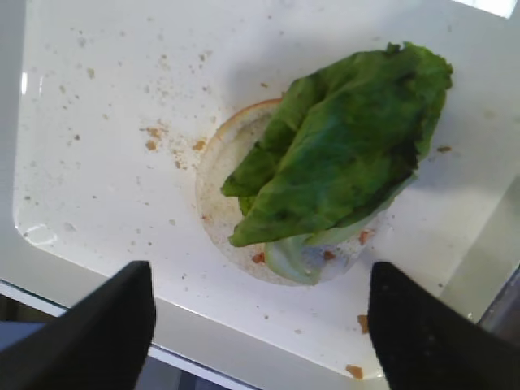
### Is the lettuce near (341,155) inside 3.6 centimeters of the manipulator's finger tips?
No

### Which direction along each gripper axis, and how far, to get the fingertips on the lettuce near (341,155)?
Right by 3.0 centimeters, up by 2.9 centimeters and forward by 4.3 centimeters

